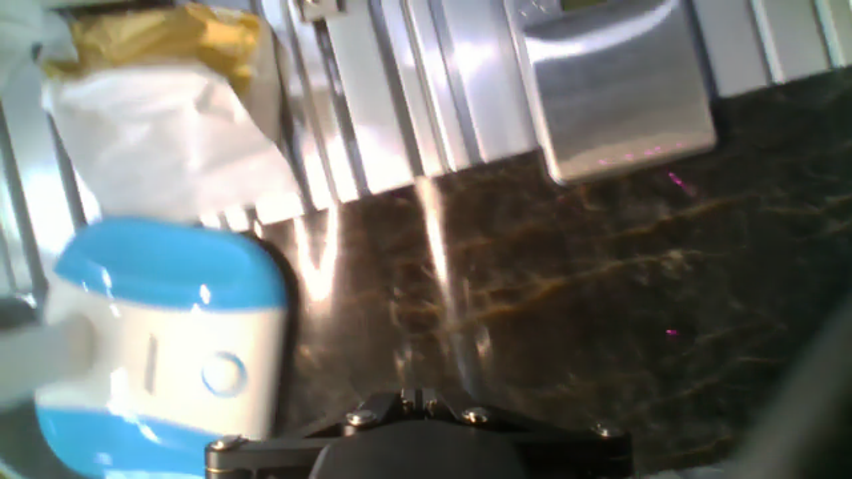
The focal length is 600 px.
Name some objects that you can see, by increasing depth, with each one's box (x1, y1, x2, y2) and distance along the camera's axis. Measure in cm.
white paper bag: [43, 65, 298, 221], 38.0 cm
blue and white device: [36, 218, 286, 478], 38.2 cm
yellow plastic packet: [43, 4, 261, 94], 38.7 cm

